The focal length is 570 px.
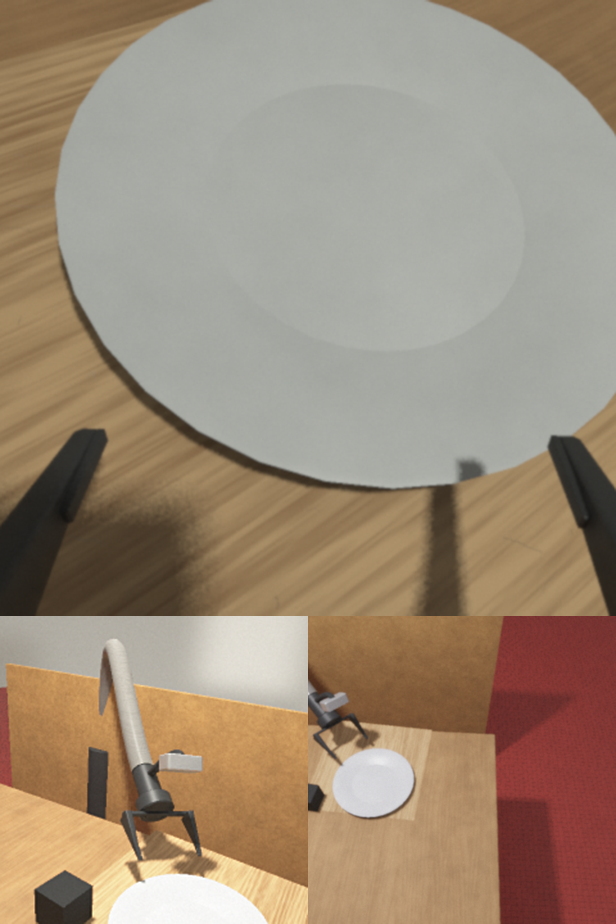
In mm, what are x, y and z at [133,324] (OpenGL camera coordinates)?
(-51, -5, -170)

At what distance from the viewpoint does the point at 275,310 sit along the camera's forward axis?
18.9cm

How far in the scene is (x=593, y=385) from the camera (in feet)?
0.574

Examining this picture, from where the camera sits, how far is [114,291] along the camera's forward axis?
0.174 metres

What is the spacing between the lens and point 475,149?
0.231 metres

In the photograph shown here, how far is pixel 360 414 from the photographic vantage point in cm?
16.7

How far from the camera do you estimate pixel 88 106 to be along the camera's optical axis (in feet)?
0.664

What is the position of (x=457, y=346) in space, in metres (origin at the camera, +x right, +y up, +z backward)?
(0.050, -0.013, -0.189)

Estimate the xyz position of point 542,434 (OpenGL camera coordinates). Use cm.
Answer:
(7.0, -3.8, -16.6)

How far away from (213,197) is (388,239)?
0.212 feet

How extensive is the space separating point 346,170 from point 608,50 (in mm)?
167

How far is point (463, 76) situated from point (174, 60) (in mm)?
119

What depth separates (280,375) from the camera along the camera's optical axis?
172mm

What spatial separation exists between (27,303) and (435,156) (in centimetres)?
15.7

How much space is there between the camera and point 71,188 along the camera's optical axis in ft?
0.614

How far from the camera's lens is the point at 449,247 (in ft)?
0.682

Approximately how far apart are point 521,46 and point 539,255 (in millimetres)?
101
